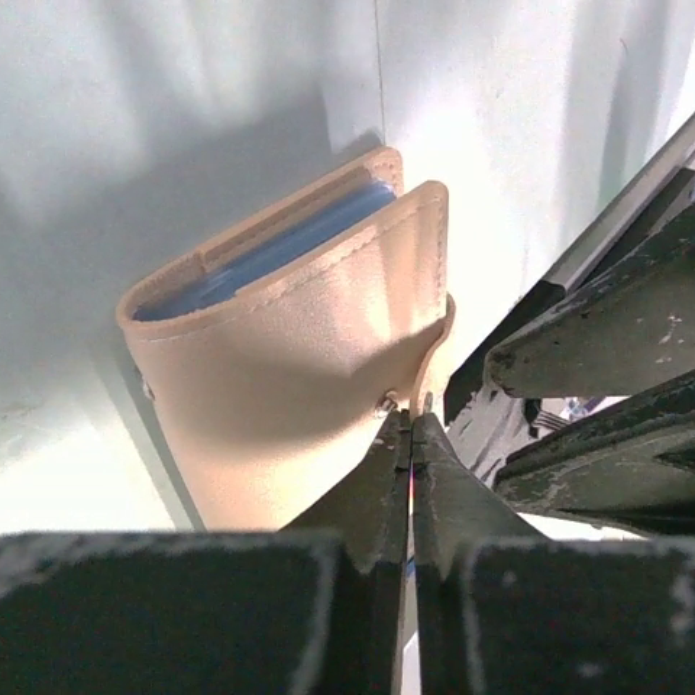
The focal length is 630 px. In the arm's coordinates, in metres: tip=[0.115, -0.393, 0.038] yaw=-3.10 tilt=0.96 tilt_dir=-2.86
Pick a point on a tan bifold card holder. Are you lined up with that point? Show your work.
Tan bifold card holder: at (285, 329)
Spot straight below the gripper: (413, 428)
Offset right in the image ≈ -0.025 m
Offset up in the image ≈ 0.040 m
Image right, in the arm's axes = (cos(yaw), sin(yaw)) = (cos(-3.10), sin(-3.10)) = (-0.999, -0.042)
Image up, in the arm's axes = (-sin(yaw), cos(yaw)) = (0.042, -0.999)
Move = offset right × image right + offset up × image up = -0.025 × (-0.999, -0.042) + 0.040 × (0.042, -0.999) = (0.027, -0.039) m
New position = tip + move = (0.115, -0.393) + (0.027, -0.039) = (0.142, -0.432) m
Distance to move = √(0.027² + (-0.039)²) = 0.047 m
Lined up (within 0.02 m)? 0.047 ≥ 0.02, so no
